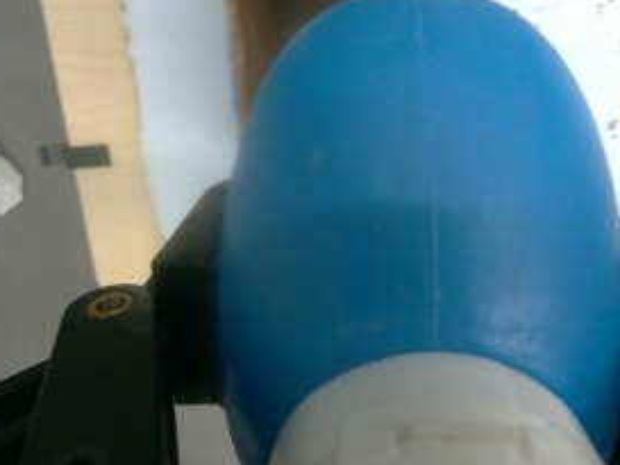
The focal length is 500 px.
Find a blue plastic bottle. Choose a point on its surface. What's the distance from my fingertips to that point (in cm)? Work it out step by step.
Where the fingertips would meet: at (383, 228), depth ≈ 11.4 cm
Blue plastic bottle: at (423, 234), depth ≈ 6.4 cm
Ahead = object depth - fingertip depth = 6.4 - 11.4 = -5.0 cm
Right of the fingertips ≈ 0.1 cm
Down from the fingertips ≈ -0.2 cm
Total distance = √(ahead² + right² + down²) = √((-5.0)² + 0.1² + (-0.2)²) = 5.0 cm
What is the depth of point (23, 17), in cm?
106.5
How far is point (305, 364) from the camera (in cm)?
6.3
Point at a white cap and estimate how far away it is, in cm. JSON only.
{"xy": [434, 409], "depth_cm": 5.2}
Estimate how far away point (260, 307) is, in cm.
6.8
